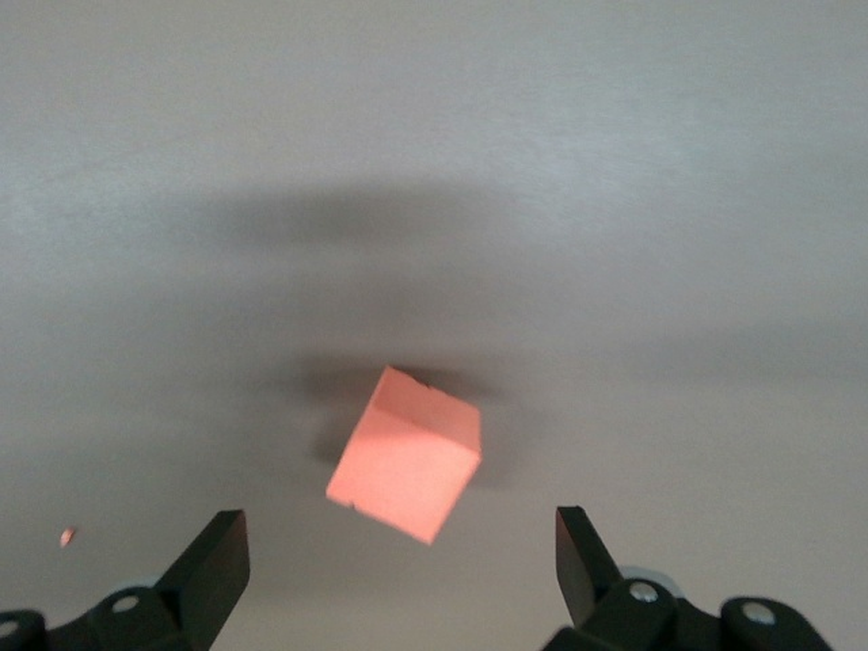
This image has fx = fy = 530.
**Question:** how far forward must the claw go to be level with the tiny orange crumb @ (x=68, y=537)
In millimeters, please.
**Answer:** 201 millimeters.

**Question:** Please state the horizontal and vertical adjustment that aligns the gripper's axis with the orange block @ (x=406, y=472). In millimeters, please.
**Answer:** 4 millimeters to the left and 28 millimeters down.

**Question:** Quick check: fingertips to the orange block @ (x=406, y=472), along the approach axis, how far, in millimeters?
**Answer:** 105 millimeters.

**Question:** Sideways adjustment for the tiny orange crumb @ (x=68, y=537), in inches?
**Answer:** 10.0 inches to the left.

